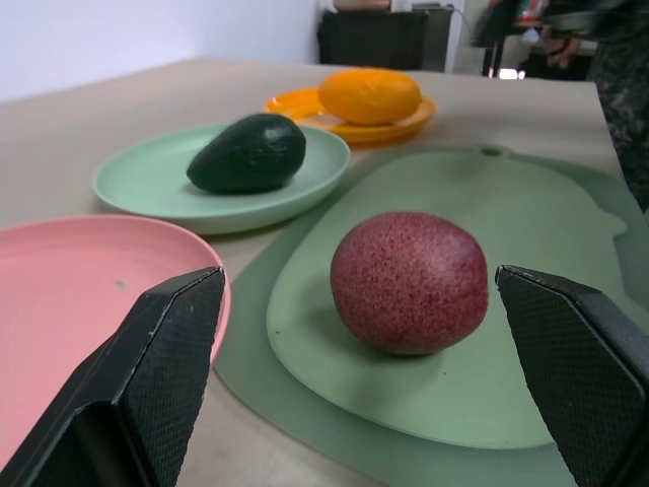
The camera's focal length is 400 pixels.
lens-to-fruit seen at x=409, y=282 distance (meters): 0.142
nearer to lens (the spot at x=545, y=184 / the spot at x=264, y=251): spot at x=264, y=251
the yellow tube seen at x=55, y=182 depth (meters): Not in view
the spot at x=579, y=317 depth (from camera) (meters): 0.069
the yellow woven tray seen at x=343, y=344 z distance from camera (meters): No yellow woven tray in view
